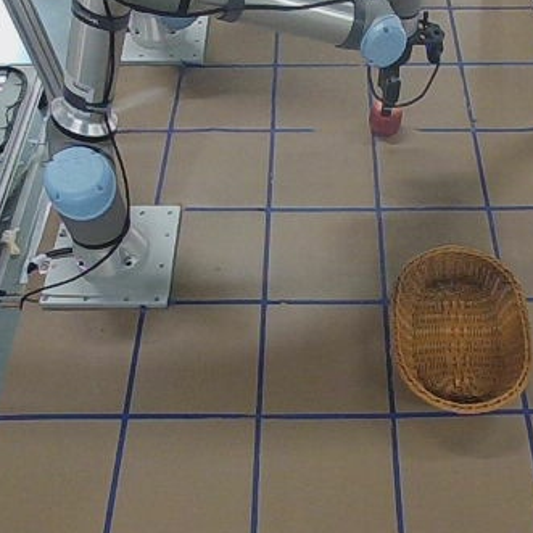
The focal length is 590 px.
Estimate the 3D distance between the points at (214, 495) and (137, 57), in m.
1.16
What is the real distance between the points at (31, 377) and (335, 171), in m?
0.77
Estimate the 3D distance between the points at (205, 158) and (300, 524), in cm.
85.0
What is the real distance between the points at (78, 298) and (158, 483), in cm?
42.0
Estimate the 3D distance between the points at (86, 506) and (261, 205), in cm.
70.1
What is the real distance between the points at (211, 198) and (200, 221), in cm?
6.6
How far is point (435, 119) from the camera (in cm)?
143.7
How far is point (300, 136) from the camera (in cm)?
140.6
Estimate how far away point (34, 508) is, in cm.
98.3
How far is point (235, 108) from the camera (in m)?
1.45
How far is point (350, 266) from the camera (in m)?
1.22
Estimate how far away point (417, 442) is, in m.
1.03
